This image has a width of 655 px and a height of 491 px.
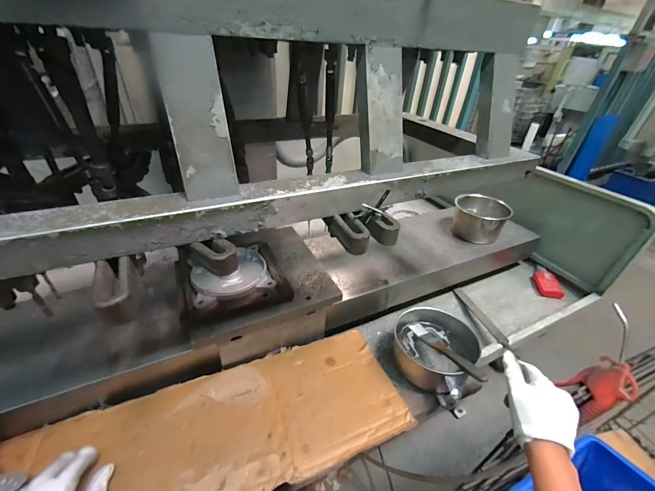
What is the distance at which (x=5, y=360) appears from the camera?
0.45 metres

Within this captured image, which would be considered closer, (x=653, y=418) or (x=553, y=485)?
(x=553, y=485)

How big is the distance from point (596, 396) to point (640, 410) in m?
1.07

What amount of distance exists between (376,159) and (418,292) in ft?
1.47

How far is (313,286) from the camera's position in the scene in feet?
1.94

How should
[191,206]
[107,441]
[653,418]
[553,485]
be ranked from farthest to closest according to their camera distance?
[653,418], [107,441], [553,485], [191,206]

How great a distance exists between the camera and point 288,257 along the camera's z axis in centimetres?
65.8

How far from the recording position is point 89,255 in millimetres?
281

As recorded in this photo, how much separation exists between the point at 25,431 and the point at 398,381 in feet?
1.93

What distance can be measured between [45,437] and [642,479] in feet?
4.31

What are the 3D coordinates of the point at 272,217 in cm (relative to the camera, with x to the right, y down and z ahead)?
(-6.6, -3.3, 35.0)

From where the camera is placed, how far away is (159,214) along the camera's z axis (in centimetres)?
29.1

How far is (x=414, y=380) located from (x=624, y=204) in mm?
732

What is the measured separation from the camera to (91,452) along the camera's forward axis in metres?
0.39

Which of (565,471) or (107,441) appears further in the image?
(107,441)

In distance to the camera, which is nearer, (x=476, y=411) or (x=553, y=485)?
(x=553, y=485)

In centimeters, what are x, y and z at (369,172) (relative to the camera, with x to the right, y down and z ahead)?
(5.9, -10.1, 40.6)

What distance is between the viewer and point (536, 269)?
3.017 ft

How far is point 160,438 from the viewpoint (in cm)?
43.7

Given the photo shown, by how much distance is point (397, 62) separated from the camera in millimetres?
378

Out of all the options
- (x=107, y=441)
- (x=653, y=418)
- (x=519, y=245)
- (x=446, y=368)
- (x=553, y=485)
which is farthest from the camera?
(x=653, y=418)

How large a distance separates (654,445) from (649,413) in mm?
116

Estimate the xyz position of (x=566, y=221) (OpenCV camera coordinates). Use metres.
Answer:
(0.744, -0.075, 0.906)
